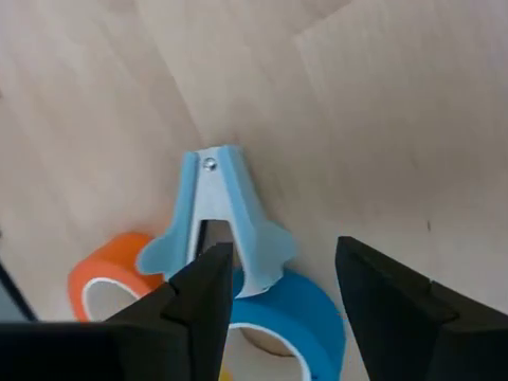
Question: In the camera image, does the orange roll @ (x=107, y=286) fail to be on the gripper's right?
Answer: yes

Question: Going sideways from the left border of the picture to the orange roll @ (x=107, y=286), would the path cross the blue tape roll @ (x=280, y=316)'s horizontal position?
Answer: no

